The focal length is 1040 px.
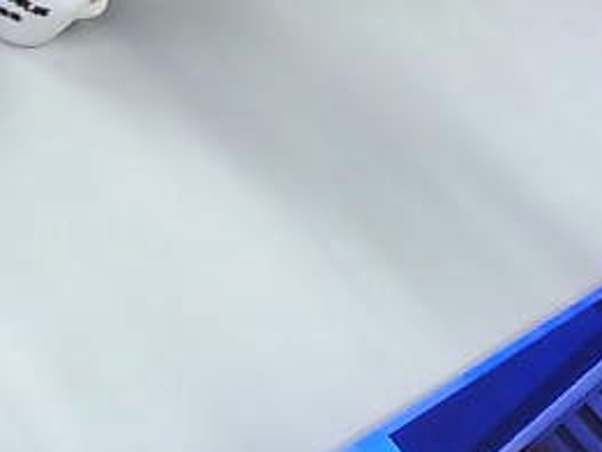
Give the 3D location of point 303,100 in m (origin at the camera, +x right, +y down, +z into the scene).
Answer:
(0.001, -0.056, 0.464)

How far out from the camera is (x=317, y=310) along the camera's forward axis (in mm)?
393

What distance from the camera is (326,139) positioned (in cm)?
45.5

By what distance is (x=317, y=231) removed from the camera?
16.44 inches

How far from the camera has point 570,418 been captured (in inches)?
51.37

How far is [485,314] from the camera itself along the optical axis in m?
0.428

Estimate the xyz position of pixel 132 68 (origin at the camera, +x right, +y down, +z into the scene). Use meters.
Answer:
(-0.070, -0.066, 0.433)

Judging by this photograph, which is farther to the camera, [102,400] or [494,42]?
[494,42]

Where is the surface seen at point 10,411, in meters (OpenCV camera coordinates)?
(-0.088, 0.057, 0.317)

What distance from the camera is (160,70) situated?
439 millimetres

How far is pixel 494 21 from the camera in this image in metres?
0.567

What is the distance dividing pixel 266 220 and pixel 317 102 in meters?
0.080

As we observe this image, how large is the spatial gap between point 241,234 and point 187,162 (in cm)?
3.7

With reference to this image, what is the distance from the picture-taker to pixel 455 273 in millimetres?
435

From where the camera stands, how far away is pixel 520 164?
1.631 ft

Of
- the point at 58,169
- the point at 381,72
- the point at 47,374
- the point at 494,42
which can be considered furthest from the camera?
the point at 494,42

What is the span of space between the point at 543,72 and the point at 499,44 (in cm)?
2.6

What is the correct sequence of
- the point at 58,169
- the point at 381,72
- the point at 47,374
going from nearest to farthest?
1. the point at 47,374
2. the point at 58,169
3. the point at 381,72

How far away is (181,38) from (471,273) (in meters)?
0.159

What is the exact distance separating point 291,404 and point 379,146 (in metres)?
0.145

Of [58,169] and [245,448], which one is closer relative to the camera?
[245,448]

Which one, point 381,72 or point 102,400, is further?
point 381,72

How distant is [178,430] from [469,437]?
757mm
